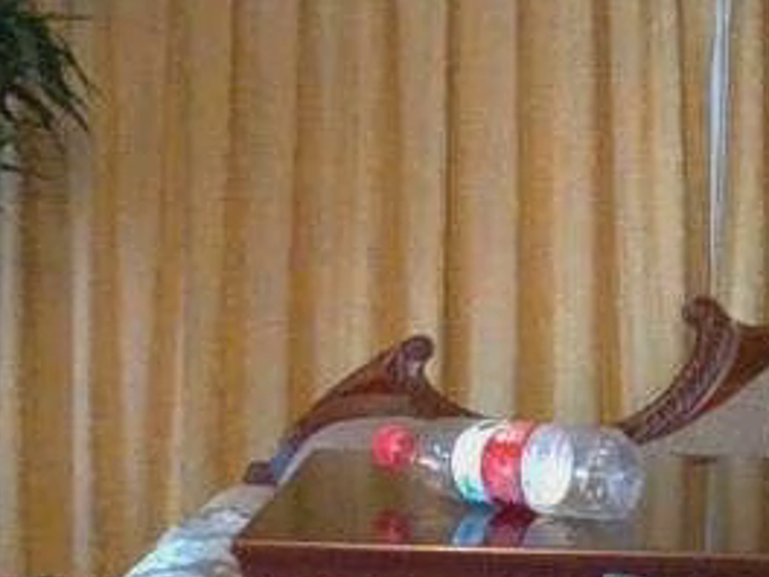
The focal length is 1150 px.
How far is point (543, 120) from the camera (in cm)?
276.7
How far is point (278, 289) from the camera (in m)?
2.845
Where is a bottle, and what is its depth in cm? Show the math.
Pixel: (554, 470)
Endpoints: (375, 456), (643, 475)
Apparent size = √((643 - 375)² + (475 - 456)²) = 269 px
True size ≈ 19.8 cm
Depth = focal length × true size / apparent size = 1150 × 19.8 / 269 = 84.6 cm
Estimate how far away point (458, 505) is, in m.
0.805
